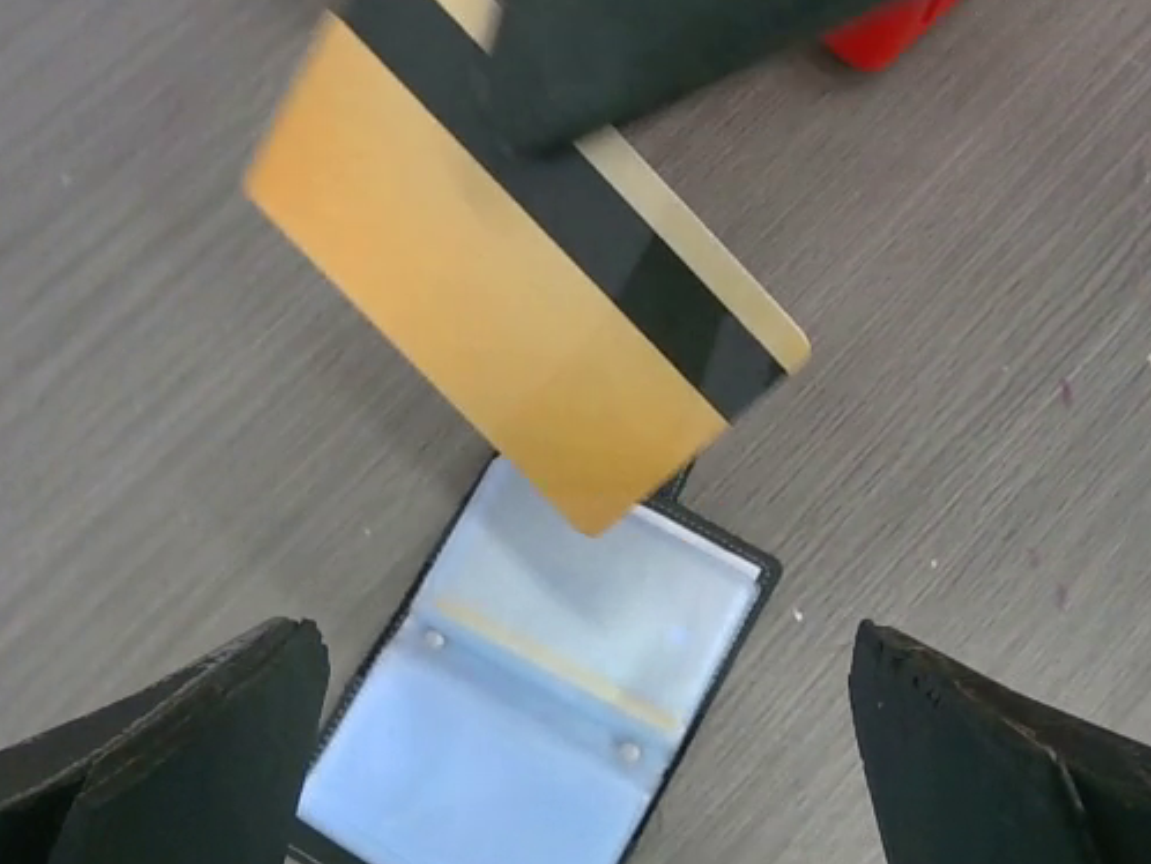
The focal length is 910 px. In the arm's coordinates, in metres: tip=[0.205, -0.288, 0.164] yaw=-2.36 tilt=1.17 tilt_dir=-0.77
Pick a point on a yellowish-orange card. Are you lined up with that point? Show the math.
Yellowish-orange card: at (553, 289)
Where the gripper would land if it went straight down: (606, 726)
Gap right in the picture ≈ -0.004 m
Gap up in the picture ≈ 0.052 m
Picture right, in the arm's axes = (cos(yaw), sin(yaw)) = (cos(-2.36), sin(-2.36)) = (-0.710, -0.704)
Picture up, in the arm's axes = (-sin(yaw), cos(yaw)) = (0.704, -0.710)
Move = gap right * picture right + gap up * picture up = -0.004 * (-0.710, -0.704) + 0.052 * (0.704, -0.710) = (0.039, -0.034) m
Target = tip + move = (0.205, -0.288) + (0.039, -0.034) = (0.244, -0.322) m
Length of the move = sqrt(0.039^2 + (-0.034)^2) = 0.052 m
Lined up (within 0.02 m)? 0.052 >= 0.02, so no
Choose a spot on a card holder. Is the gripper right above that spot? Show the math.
Card holder: at (507, 735)
Where the gripper would land if it went straight down: (606, 726)
Gap right in the picture ≈ -0.030 m
Gap up in the picture ≈ -0.002 m
Picture right, in the arm's axes = (cos(yaw), sin(yaw)) = (cos(-2.36), sin(-2.36)) = (-0.710, -0.704)
Picture up, in the arm's axes = (-sin(yaw), cos(yaw)) = (0.704, -0.710)
Move = gap right * picture right + gap up * picture up = -0.030 * (-0.710, -0.704) + (-0.002) * (0.704, -0.710) = (0.020, 0.023) m
Target = tip + move = (0.205, -0.288) + (0.020, 0.023) = (0.225, -0.265) m
Length of the move = sqrt(0.020^2 + 0.023^2) = 0.030 m
Lined up (within 0.02 m)? 0.030 >= 0.02, so no
